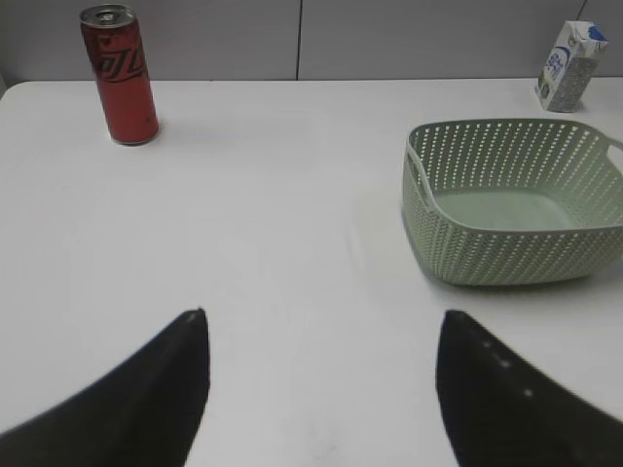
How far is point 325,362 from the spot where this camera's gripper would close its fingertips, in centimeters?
26.8

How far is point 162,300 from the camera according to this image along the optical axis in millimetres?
406

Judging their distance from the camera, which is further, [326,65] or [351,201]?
[326,65]

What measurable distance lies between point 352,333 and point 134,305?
0.600ft

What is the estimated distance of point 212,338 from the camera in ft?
1.26

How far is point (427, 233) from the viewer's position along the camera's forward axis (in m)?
0.40

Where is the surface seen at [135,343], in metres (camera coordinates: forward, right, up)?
(0.376, -0.137, -0.099)

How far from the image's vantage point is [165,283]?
16.48 inches

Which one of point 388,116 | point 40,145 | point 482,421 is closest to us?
point 482,421

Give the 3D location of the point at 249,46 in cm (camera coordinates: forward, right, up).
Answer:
(64.9, -8.3, 23.2)

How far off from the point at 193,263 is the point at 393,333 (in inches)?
7.40

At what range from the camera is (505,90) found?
706mm

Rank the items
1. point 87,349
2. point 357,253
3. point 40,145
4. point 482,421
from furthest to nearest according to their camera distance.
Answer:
point 40,145, point 357,253, point 87,349, point 482,421

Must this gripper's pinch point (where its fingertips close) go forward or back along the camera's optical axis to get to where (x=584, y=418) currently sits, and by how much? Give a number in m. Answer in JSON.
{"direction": "back", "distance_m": 0.047}

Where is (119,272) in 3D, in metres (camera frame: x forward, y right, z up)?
(0.423, -0.169, -0.049)

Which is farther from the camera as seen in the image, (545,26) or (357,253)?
(545,26)

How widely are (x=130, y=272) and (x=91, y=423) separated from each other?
37.5cm

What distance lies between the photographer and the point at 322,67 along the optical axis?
0.69 meters

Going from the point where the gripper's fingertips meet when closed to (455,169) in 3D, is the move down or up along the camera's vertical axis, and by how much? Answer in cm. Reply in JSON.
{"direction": "up", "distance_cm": 8.4}

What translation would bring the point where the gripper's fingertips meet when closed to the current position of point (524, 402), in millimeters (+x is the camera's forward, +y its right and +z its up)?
(-43, 32, 2)

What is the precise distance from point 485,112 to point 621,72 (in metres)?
0.30

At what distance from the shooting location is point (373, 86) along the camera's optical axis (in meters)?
0.69

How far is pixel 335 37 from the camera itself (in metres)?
0.66

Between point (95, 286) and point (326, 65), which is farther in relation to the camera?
point (326, 65)

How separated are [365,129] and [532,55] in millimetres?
315

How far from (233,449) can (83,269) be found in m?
0.21

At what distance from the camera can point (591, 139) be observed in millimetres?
492
